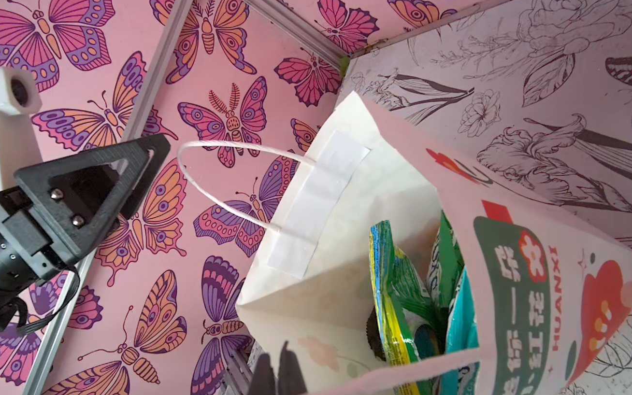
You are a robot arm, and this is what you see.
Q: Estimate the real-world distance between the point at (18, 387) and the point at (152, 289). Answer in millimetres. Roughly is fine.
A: 274 millimeters
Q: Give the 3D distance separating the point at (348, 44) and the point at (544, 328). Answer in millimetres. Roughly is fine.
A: 750 millimeters
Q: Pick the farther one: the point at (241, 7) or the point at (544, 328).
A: The point at (241, 7)
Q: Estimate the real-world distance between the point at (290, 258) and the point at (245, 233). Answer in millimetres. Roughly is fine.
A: 512 millimeters
